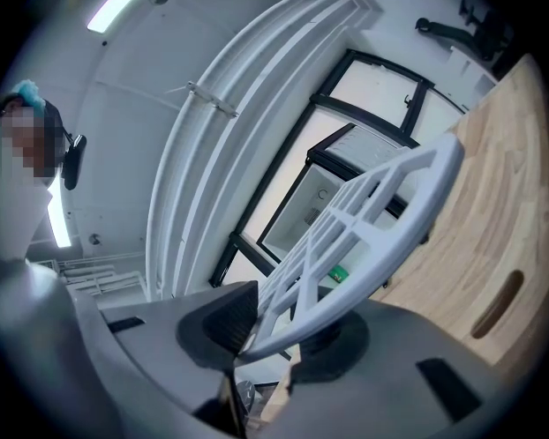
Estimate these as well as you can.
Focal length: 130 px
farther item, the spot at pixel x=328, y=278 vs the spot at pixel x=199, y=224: the spot at pixel x=199, y=224
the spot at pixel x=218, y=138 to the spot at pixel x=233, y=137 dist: 17 centimetres
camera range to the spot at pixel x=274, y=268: 130 centimetres
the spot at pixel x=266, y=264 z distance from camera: 129 centimetres
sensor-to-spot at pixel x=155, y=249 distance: 95 centimetres
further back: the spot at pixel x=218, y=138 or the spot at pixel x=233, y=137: the spot at pixel x=233, y=137
